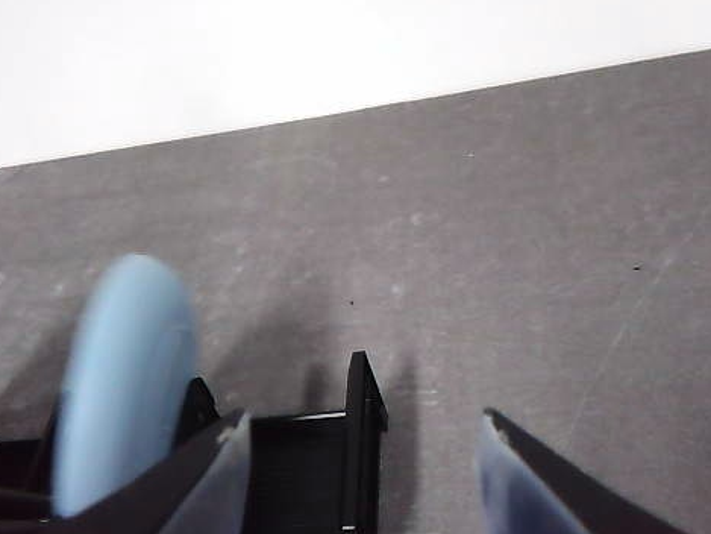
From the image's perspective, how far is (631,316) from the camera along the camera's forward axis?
0.493m

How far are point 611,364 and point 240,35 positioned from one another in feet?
1.621

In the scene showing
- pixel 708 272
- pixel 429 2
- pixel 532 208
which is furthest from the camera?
pixel 429 2

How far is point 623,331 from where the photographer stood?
0.485m

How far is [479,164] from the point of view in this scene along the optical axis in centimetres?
65.0

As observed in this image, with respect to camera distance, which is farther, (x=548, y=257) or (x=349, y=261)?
(x=349, y=261)

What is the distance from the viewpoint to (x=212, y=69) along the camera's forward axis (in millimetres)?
746

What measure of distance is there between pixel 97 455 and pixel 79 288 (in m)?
0.383

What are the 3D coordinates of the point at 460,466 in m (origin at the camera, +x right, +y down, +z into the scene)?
(0.068, 0.130, 0.441)

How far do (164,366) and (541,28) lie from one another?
545mm

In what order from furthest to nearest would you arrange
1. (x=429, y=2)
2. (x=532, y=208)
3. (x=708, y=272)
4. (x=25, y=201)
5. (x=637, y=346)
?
(x=25, y=201)
(x=429, y=2)
(x=532, y=208)
(x=708, y=272)
(x=637, y=346)

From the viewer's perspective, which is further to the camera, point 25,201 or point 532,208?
point 25,201

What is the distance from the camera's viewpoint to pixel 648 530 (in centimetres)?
7.1

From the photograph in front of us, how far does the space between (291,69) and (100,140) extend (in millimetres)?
247

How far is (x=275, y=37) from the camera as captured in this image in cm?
71.9

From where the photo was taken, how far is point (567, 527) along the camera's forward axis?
7.4 centimetres

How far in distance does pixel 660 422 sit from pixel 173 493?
0.419m

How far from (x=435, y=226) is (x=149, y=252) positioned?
0.277m

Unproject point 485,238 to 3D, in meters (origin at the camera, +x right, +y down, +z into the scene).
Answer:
(0.111, -0.024, 0.580)

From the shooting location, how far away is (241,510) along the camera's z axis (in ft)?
0.375

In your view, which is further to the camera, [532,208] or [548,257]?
[532,208]

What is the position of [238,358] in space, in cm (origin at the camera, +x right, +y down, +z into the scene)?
(-9.4, 7.4, 54.7)

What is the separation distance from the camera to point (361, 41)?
0.718 metres
